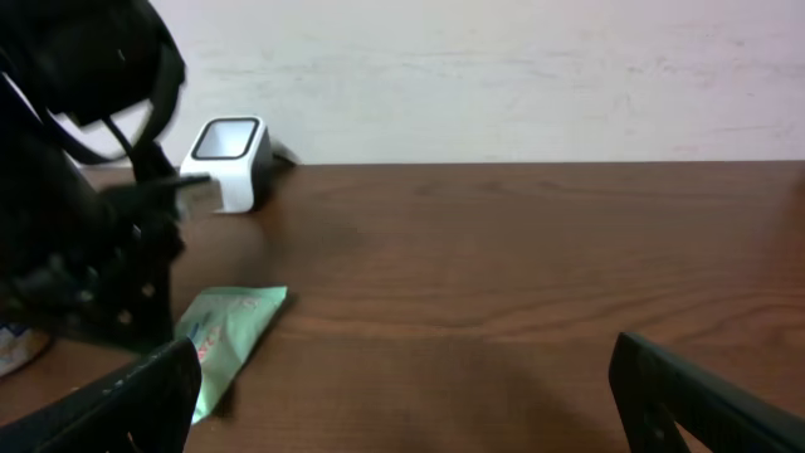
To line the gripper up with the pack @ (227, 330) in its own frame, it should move 0.123 metres to the left and 0.117 metres down.
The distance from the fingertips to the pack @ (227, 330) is 0.233 metres.
